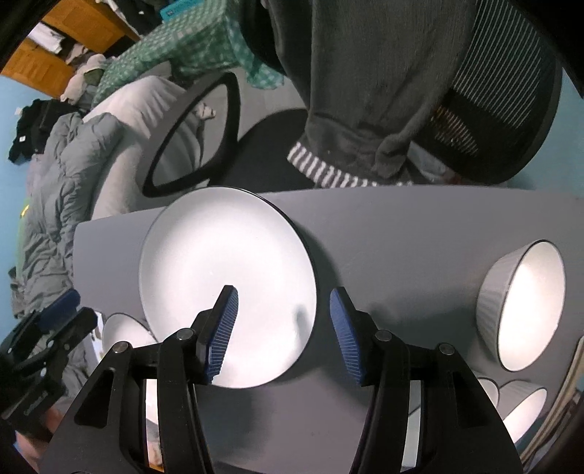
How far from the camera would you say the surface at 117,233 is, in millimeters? 255 millimeters, roughly.
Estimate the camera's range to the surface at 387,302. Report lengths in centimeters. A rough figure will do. It's 17 centimeters away.
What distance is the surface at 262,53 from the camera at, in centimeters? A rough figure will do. 28 centimeters from the camera.
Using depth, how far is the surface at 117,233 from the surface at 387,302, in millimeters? 338 millimeters or so.
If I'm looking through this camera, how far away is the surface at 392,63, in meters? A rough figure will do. Estimated at 0.19 meters.
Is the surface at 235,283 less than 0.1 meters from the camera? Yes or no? No.
